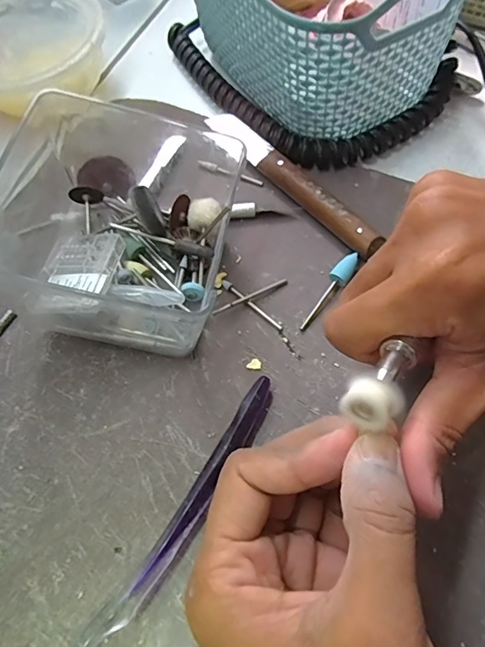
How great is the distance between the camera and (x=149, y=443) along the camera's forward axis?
0.705 feet

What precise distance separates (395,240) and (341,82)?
0.409ft

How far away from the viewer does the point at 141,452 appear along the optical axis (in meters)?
0.21

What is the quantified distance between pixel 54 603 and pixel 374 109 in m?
0.29

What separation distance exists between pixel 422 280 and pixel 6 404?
7.76 inches

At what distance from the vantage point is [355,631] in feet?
0.38

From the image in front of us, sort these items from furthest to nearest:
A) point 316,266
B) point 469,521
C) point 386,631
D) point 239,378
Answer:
point 316,266 > point 239,378 > point 469,521 > point 386,631

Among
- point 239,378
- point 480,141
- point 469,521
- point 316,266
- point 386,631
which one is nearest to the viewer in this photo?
point 386,631

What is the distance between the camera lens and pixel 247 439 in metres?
0.20

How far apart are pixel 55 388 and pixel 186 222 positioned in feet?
0.35

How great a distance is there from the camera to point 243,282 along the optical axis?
0.25 m

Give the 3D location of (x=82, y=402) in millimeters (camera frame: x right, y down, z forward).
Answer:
(-77, 39, 227)

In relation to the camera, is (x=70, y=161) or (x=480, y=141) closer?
(x=70, y=161)

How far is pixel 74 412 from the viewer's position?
0.23 m

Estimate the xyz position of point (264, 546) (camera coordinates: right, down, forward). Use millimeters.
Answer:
(7, 74, 151)

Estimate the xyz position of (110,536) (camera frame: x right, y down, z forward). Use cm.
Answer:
(-5.6, 9.1, 19.7)

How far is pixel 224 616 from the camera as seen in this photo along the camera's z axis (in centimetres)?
13.4

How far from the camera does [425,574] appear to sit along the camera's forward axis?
17.9cm

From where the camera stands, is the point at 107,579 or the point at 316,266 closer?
the point at 107,579

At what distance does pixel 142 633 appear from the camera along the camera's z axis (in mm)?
179

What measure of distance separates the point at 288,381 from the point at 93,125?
0.15 metres

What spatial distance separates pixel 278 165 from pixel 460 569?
219mm

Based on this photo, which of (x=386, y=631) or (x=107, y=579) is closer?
(x=386, y=631)
